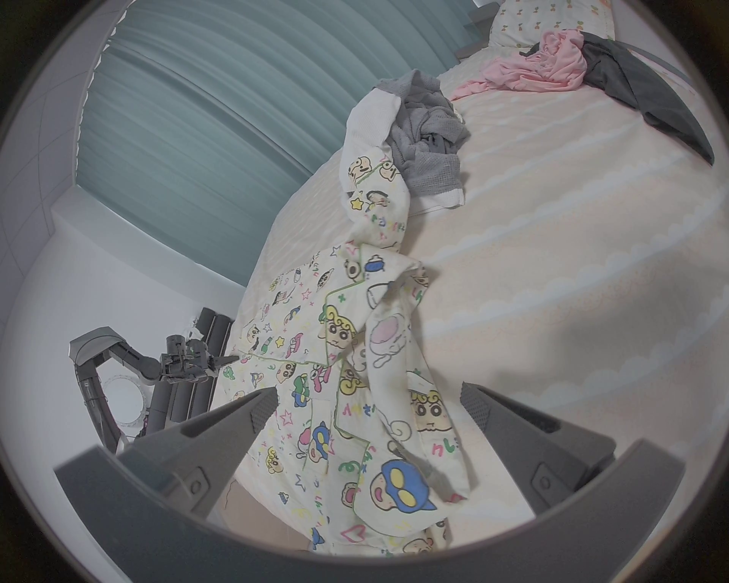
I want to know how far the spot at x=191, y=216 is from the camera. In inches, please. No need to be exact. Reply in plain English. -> The distance between the lens and the spot at x=191, y=216 is 56 in.
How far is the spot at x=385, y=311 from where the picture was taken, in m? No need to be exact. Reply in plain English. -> The spot at x=385, y=311 sits 0.18 m from the camera.
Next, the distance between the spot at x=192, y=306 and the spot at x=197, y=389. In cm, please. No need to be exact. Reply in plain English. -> As the crow flies, the spot at x=192, y=306 to the spot at x=197, y=389 is 88 cm.
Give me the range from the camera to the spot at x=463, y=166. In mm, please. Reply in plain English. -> The spot at x=463, y=166 lies at roughly 243 mm from the camera.
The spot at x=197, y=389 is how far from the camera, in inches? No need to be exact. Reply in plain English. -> Seen from the camera, the spot at x=197, y=389 lies at a depth of 54 in.
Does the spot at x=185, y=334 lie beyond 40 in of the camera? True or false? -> true
